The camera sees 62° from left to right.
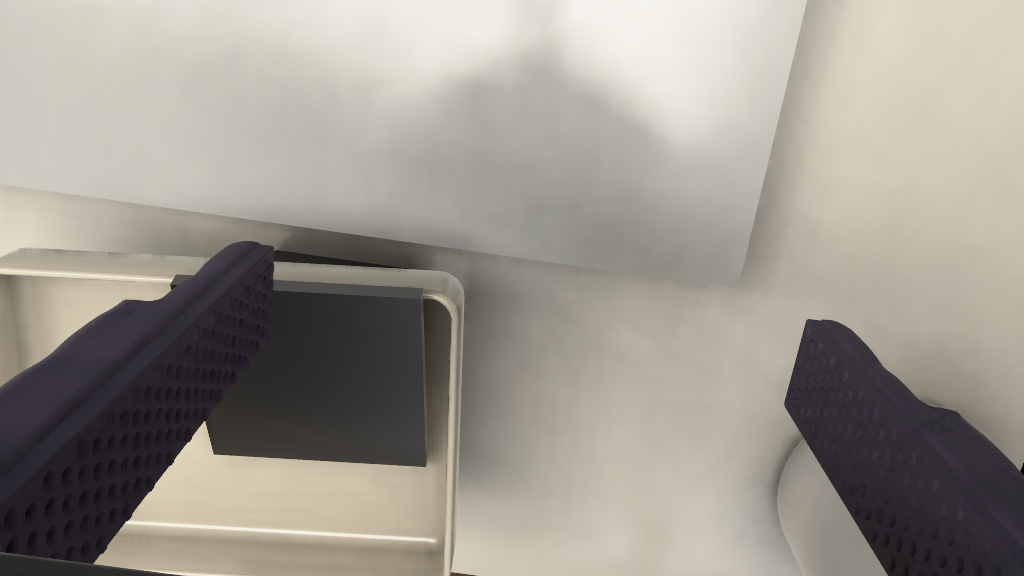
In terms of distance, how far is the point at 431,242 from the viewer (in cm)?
37.1

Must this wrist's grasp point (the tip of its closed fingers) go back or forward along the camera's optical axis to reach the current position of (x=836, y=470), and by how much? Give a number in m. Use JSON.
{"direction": "back", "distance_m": 0.032}

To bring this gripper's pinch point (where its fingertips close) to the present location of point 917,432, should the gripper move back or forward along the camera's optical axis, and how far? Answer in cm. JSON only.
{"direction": "back", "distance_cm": 5.6}

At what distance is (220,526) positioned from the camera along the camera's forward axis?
1.209ft

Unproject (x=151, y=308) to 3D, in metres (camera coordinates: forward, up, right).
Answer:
(0.156, -0.004, -0.067)

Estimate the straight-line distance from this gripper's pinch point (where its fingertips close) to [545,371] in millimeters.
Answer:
228

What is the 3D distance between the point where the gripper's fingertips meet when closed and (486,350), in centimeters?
22.5

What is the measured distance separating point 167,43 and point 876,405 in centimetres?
30.6

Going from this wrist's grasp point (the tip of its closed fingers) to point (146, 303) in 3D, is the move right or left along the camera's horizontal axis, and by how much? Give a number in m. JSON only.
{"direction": "left", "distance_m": 0.074}

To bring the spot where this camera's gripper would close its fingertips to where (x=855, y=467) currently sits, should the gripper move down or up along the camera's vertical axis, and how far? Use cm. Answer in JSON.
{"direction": "down", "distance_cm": 2.6}

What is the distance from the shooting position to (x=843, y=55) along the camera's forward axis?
379 mm

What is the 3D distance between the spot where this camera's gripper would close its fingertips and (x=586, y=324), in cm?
21.9

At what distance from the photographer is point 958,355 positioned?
0.42 m

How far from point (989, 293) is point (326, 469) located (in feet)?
1.07

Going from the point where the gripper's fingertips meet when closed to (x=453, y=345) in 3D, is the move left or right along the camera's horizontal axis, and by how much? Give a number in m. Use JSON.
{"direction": "left", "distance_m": 0.027}

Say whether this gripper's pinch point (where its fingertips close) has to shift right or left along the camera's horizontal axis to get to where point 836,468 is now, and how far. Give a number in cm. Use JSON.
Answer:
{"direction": "right", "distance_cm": 6.1}

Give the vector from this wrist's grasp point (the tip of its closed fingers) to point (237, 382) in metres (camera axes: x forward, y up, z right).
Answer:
(0.116, -0.027, -0.111)

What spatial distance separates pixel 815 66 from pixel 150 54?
0.29 m

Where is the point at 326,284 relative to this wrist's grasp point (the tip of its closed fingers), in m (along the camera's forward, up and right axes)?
(0.092, 0.011, -0.071)

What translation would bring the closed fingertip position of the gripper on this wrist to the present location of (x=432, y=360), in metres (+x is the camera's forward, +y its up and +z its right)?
(0.132, -0.020, -0.038)
